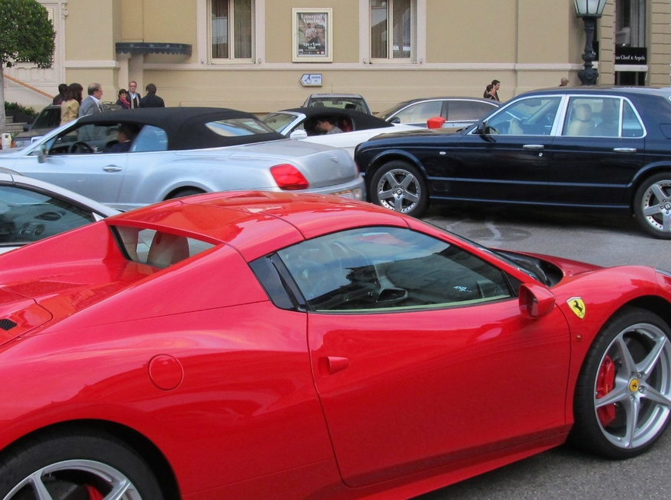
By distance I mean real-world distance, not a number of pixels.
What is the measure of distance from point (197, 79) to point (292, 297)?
23607 mm

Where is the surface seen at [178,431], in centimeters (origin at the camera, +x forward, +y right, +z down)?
(318, -50, 58)

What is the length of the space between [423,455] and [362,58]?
2366cm

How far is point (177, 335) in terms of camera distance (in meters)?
3.28

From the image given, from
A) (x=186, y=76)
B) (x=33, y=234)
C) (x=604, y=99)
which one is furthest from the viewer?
(x=186, y=76)

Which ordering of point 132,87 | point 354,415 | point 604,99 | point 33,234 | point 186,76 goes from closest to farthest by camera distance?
point 354,415 < point 33,234 < point 604,99 < point 132,87 < point 186,76

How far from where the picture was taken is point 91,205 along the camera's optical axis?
6200 millimetres

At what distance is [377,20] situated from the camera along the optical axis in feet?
89.0

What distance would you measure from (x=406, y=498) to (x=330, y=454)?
0.53 meters

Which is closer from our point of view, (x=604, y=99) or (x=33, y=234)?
(x=33, y=234)

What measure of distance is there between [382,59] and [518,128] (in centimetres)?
1583

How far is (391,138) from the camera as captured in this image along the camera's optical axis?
12.5 meters

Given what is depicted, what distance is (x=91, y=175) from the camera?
983 centimetres

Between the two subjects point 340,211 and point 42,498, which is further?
point 340,211

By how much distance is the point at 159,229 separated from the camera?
4.08 metres

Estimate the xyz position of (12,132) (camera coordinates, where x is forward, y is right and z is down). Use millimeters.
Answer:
(21501, -7045, -2559)

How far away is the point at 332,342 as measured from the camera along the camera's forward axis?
3609mm

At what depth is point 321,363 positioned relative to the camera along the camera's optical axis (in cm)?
354

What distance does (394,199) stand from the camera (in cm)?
1228

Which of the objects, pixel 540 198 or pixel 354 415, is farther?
pixel 540 198

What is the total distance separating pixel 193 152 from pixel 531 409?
6017 mm

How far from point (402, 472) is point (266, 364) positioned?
795 mm

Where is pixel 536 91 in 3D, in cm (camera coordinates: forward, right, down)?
(1161, 227, -180)
